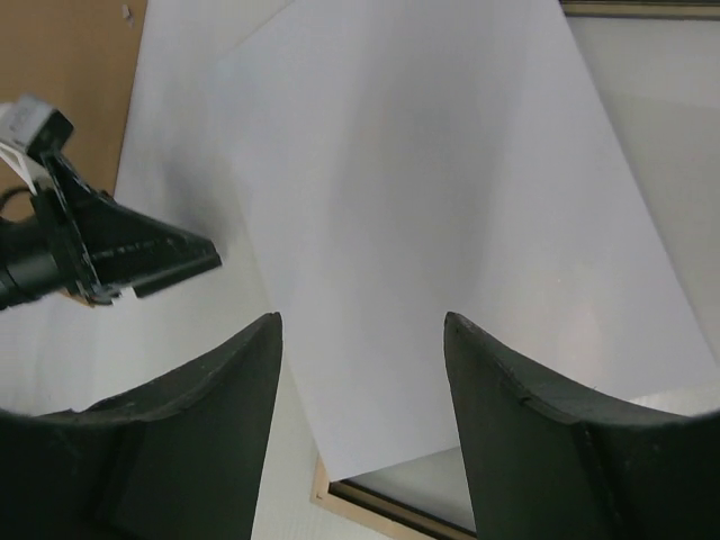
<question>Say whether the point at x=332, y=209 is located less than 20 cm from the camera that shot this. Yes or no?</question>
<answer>No</answer>
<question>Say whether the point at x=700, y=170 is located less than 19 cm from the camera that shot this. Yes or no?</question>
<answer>No</answer>
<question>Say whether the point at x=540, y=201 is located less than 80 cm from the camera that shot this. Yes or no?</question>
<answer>Yes</answer>
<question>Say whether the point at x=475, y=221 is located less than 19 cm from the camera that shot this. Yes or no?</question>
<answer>No</answer>
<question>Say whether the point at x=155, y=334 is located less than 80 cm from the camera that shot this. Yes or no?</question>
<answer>Yes</answer>
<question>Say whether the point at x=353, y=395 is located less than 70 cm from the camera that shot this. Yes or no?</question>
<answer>Yes</answer>
